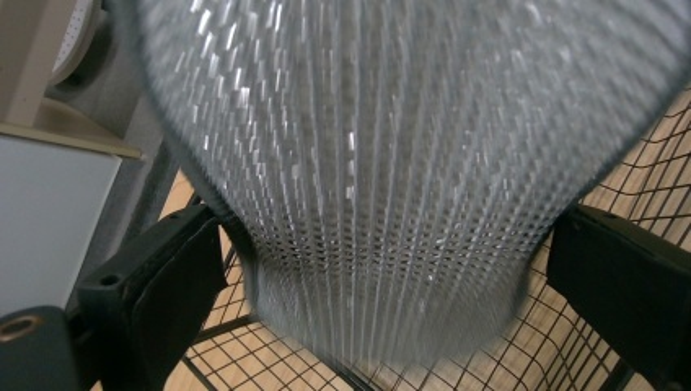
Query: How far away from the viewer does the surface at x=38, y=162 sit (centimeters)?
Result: 95.7 cm
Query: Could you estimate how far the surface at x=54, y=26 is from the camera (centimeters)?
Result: 93.9 cm
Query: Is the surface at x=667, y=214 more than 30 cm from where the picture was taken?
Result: No
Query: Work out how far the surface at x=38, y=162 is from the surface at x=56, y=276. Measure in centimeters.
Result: 37.8 cm
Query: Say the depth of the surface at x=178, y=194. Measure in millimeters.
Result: 307 mm
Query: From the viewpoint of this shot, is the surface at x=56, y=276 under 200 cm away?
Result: Yes
